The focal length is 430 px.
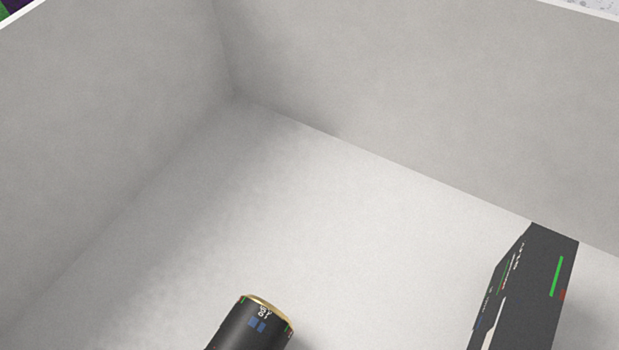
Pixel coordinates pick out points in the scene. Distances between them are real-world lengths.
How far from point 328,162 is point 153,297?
0.727 ft

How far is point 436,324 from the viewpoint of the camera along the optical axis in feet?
1.222

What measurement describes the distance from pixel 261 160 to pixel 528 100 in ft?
0.887

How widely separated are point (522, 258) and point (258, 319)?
19.9 centimetres

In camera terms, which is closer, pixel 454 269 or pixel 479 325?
pixel 479 325

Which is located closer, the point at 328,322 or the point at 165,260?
the point at 328,322

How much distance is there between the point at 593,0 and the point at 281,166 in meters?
0.535

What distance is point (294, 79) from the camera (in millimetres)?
458

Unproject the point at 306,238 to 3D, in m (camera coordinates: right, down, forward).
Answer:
(-0.003, 0.062, 0.424)

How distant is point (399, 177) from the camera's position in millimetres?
462

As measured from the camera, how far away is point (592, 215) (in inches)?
15.00

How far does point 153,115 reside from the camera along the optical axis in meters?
0.430

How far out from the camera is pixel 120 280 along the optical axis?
40.5cm

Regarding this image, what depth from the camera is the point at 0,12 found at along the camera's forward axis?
216.8 centimetres

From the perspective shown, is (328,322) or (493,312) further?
(328,322)

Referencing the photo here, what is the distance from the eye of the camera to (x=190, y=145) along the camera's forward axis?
496mm

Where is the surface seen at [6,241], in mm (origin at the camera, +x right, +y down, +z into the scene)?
(-240, 53, 342)

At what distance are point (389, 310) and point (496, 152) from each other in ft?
0.555

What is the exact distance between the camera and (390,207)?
44.1 centimetres

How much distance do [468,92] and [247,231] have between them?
241 mm

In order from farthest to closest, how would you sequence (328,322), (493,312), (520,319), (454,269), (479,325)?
1. (454,269)
2. (328,322)
3. (479,325)
4. (493,312)
5. (520,319)

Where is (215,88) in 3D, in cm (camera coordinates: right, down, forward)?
(-10.9, -10.1, 50.3)

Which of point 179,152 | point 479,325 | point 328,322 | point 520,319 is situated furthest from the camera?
point 179,152
